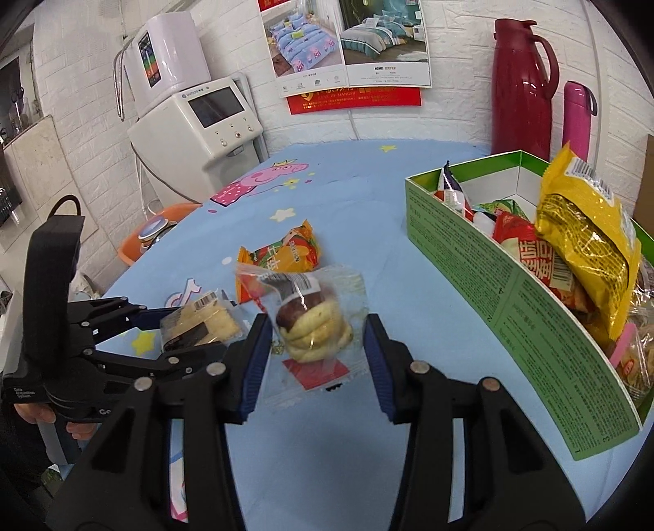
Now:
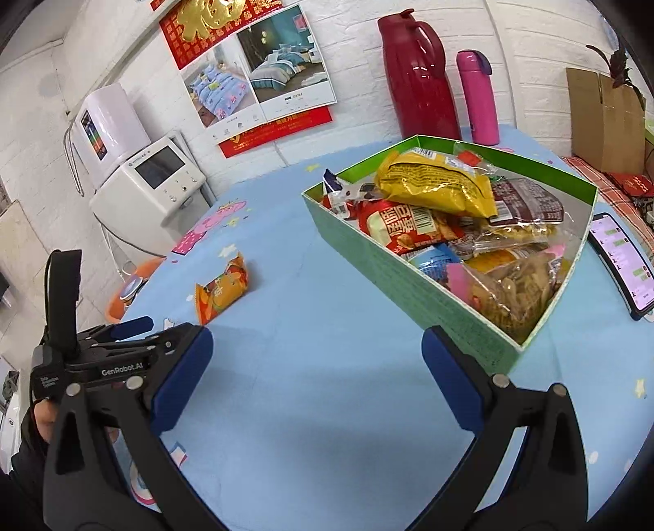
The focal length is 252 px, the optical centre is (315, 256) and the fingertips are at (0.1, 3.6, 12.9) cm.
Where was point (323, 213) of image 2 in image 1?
[447, 214]
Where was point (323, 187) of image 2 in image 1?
[439, 180]
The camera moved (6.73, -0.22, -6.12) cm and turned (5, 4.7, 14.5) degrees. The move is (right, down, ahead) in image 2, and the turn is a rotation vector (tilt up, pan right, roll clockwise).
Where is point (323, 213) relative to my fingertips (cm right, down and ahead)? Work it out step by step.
Match in image 1: (447, 214)
Lens distortion: too large to triangulate
Depth by eye ~ 25.4 cm
Right of the camera = (x - centre x) * depth / focal length = (323 - 315) * 25.4 / 252 = 0.8 cm
Down from the camera = (y - centre y) * depth / focal length = (213 - 256) * 25.4 / 252 = -4.3 cm
Offset = (right, down, depth) - fingertips = (0.8, -4.3, 25.4) - (0.1, 3.6, 12.9) = (0.7, -7.9, 12.5) cm
Between the fingers? no
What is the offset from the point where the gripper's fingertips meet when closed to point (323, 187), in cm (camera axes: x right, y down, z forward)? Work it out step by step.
Match in image 1: (439, 180)
Lens distortion: too large to triangulate
Depth by eye ~ 29.3 cm
Right of the camera ~ 0.9 cm
Down from the camera ~ -8.3 cm
Offset = (right, down, depth) - fingertips = (0.9, -8.3, 29.3) - (0.1, 3.6, 12.9) = (0.8, -11.9, 16.4) cm
Between the fingers? no
